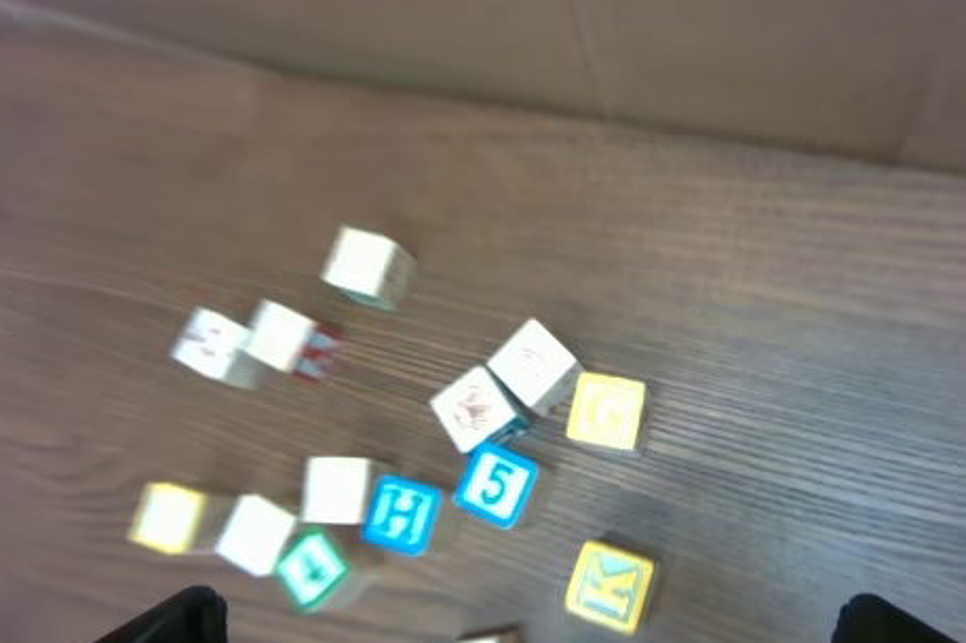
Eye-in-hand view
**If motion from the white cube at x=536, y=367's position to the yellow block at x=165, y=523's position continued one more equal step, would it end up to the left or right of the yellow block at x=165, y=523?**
Left

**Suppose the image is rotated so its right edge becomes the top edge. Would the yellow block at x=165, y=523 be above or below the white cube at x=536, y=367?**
Below

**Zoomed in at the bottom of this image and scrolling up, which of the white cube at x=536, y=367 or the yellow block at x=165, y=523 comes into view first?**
The yellow block

